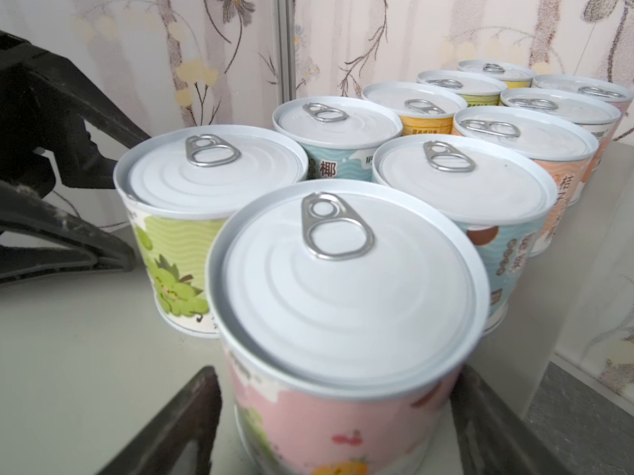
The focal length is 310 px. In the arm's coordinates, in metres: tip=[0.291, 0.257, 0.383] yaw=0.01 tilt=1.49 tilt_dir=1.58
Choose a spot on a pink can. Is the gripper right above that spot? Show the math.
Pink can: at (344, 286)
Where the gripper would land: (330, 385)
Error right in the picture ≈ 0.003 m
Error up in the picture ≈ 0.004 m
Picture right, in the arm's axes = (cos(yaw), sin(yaw)) = (cos(0.01), sin(0.01)) = (1.000, 0.010)
Picture up, in the arm's axes = (-sin(yaw), cos(yaw)) = (-0.010, 1.000)
Move = error right × picture right + error up × picture up = 0.003 × (1.000, 0.010) + 0.004 × (-0.010, 1.000) = (0.003, 0.004) m
Target = tip + move = (0.291, 0.257) + (0.003, 0.004) = (0.294, 0.261) m
Length of the move = √(0.003² + 0.004²) = 0.005 m
Lined up (within 0.02 m)? 0.005 < 0.02, so yes
